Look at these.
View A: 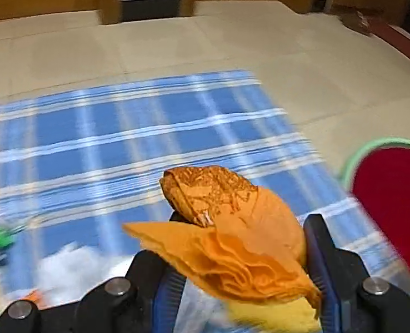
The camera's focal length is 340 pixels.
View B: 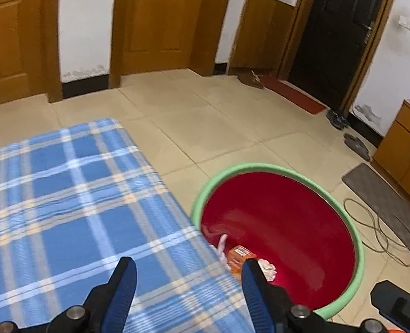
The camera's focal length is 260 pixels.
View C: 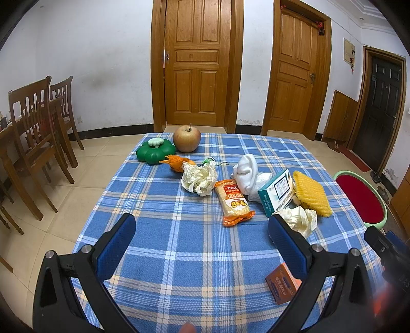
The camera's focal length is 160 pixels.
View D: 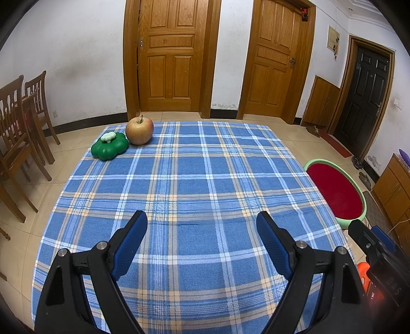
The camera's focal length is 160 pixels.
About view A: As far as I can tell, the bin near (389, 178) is 0.468 m from the camera.
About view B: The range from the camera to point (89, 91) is 1.639 m.
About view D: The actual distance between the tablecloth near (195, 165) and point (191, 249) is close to 0.172 m.
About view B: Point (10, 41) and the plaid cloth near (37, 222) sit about 1.725 m from each other.
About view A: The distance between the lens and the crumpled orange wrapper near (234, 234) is 0.089 m.
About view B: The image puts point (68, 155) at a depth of 0.314 m.
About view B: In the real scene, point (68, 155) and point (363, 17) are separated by 2.721 m, point to point.
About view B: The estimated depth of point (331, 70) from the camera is 2.294 m.
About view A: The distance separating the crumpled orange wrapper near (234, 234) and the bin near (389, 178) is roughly 0.467 m.
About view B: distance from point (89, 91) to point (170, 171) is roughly 0.986 m
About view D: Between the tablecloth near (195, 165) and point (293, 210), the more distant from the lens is the tablecloth near (195, 165).
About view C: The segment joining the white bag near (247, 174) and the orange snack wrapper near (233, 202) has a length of 0.051 m.
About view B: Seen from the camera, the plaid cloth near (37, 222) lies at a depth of 0.223 m.
